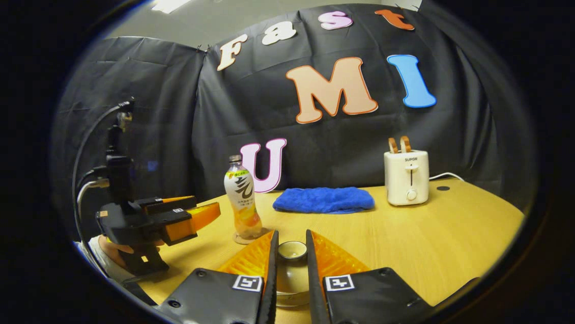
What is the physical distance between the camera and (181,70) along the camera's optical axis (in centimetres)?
96.7

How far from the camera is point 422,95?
44.2 cm

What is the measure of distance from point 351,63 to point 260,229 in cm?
81.4

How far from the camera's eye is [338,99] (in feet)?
2.099

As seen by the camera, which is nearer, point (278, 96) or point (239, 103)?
point (278, 96)

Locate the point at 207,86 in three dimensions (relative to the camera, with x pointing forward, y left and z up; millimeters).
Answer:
(1042, 636, 670)

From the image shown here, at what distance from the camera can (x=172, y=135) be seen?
935 mm

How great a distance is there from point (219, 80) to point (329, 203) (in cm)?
116.3

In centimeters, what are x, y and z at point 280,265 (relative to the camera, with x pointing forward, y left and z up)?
(10.6, 0.6, -9.4)

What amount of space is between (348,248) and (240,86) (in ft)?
3.446

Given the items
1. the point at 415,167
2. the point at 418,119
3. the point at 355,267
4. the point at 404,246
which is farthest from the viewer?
the point at 418,119

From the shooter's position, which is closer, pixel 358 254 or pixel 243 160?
pixel 358 254

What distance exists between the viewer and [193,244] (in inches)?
12.19

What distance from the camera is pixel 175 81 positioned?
93.1 cm

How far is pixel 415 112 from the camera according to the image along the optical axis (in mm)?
481

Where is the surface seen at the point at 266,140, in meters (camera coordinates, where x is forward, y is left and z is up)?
(0.845, 0.108, 0.125)

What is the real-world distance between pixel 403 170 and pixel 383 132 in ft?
0.961

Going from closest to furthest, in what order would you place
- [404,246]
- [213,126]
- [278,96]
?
1. [404,246]
2. [278,96]
3. [213,126]

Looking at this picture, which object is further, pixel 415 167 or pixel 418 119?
pixel 418 119

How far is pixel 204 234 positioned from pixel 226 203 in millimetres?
313

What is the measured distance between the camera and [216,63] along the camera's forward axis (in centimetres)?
101.8

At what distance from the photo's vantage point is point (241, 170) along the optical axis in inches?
12.67
